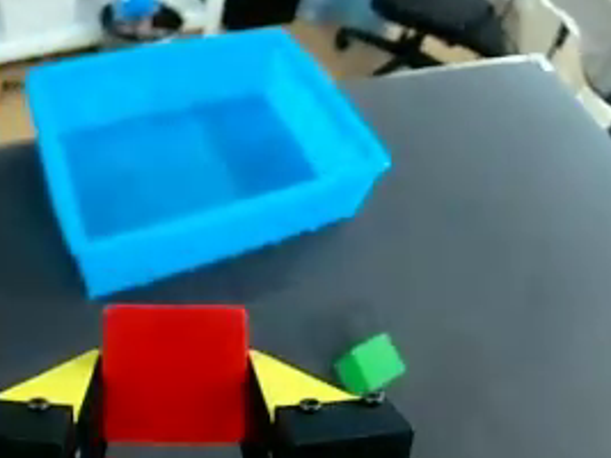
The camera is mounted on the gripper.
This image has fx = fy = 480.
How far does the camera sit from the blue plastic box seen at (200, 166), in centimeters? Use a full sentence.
The distance from the camera to the blue plastic box seen at (200, 166) is 38.4 cm.
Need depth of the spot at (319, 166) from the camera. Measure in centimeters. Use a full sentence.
The range from the camera to the spot at (319, 166) is 41.4 cm.
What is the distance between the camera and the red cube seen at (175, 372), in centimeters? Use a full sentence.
Measured from the camera, the red cube seen at (175, 372) is 10.5 cm away.
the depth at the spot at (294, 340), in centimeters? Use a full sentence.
In camera coordinates, the spot at (294, 340) has a depth of 32.7 cm.
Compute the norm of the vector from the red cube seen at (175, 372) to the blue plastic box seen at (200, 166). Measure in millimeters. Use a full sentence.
In the real scene, the red cube seen at (175, 372) and the blue plastic box seen at (200, 166) are separated by 296 mm, point to point.
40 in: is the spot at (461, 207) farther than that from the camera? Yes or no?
no
